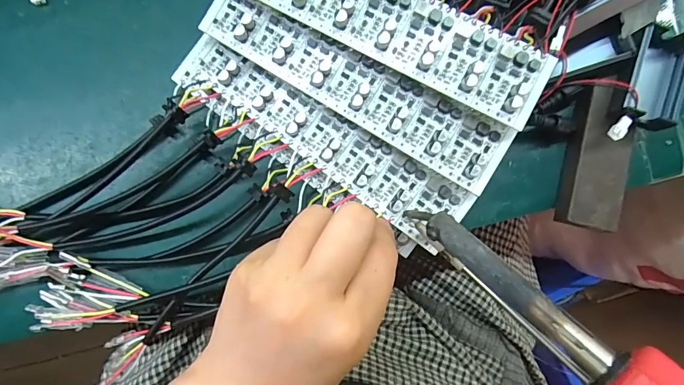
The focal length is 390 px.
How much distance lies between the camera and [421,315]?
0.32 metres

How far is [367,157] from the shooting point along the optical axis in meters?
0.22

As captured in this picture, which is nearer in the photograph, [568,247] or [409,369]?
[409,369]

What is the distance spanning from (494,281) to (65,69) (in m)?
0.26

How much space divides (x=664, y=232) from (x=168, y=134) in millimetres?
619

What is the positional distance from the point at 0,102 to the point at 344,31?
20.5cm

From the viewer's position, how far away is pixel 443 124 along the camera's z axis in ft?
0.68

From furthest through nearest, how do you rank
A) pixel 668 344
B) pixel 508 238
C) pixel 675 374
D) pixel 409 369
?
pixel 668 344 → pixel 508 238 → pixel 409 369 → pixel 675 374

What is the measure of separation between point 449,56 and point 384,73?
0.03 meters

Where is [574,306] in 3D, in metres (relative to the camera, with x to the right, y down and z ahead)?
(0.562, 0.276, 0.930)

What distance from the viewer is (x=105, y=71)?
231 millimetres

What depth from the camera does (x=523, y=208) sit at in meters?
0.23

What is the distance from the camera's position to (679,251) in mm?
518

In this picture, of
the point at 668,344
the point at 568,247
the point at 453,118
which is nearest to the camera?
the point at 453,118

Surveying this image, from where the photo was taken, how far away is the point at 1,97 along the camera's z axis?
0.23 metres

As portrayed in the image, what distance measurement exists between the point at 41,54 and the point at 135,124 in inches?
2.76

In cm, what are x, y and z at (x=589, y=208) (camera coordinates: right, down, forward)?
(14.1, 0.9, 21.9)

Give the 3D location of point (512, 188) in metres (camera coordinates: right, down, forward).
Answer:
(0.103, -0.002, 0.234)

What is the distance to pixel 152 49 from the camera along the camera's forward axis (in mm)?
232

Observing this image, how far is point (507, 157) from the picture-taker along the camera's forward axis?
0.771ft

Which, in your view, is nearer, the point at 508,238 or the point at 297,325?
the point at 297,325

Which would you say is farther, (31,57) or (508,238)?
(508,238)
